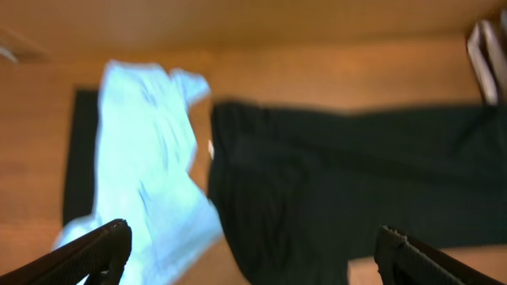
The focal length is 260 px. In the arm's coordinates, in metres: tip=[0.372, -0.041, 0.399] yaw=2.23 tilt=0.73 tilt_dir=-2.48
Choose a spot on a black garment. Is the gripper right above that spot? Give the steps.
Black garment: pixel (321, 176)
Where the gripper would land: (253, 219)
Offset right in the image ~ 0.133 m
Offset up in the image ~ 0.083 m
Image right, in the arm's axes = (cos(yaw), sin(yaw)) = (cos(2.23), sin(2.23)) = (-0.612, 0.790)
Image up, in the arm's axes = (-sin(yaw), cos(yaw)) = (-0.790, -0.612)
Move = offset right * image right + offset up * image up = 0.133 * (-0.612, 0.790) + 0.083 * (-0.790, -0.612) = (-0.147, 0.054) m
Target = tip + move = (0.372, -0.041) + (-0.147, 0.054) = (0.225, 0.013) m
Length of the move = sqrt((-0.147)**2 + 0.054**2) = 0.157 m
Lined up (within 0.02 m)? 0.157 >= 0.02, so no
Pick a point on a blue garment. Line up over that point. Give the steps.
Blue garment: pixel (148, 194)
Where the gripper would land: (253, 219)
Offset right in the image ~ -0.201 m
Offset up in the image ~ 0.044 m
Image right, in the arm's axes = (cos(yaw), sin(yaw)) = (cos(2.23), sin(2.23)) = (-0.612, 0.790)
Image up, in the arm's axes = (-sin(yaw), cos(yaw)) = (-0.790, -0.612)
Move = offset right * image right + offset up * image up = -0.201 * (-0.612, 0.790) + 0.044 * (-0.790, -0.612) = (0.088, -0.186) m
Target = tip + move = (0.372, -0.041) + (0.088, -0.186) = (0.460, -0.227) m
Length of the move = sqrt(0.088**2 + (-0.186)**2) = 0.206 m
Lined up before the move (within 0.02 m)? 0.206 >= 0.02, so no
